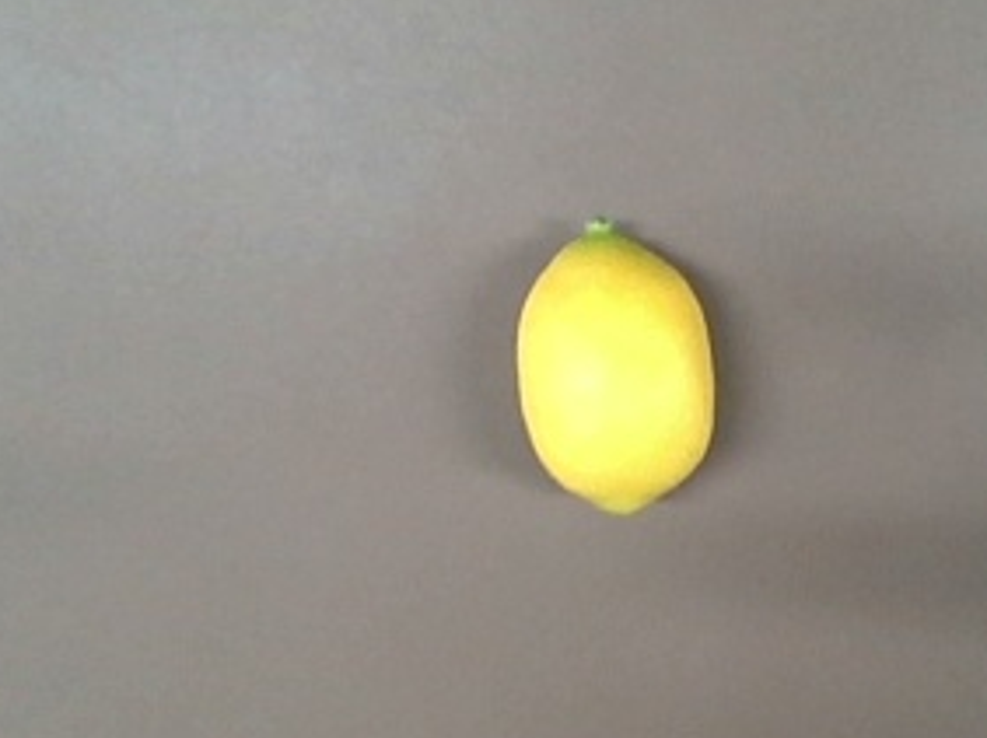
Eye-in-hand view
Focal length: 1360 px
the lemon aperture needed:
60 mm.
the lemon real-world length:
93 mm.
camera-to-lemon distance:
413 mm.
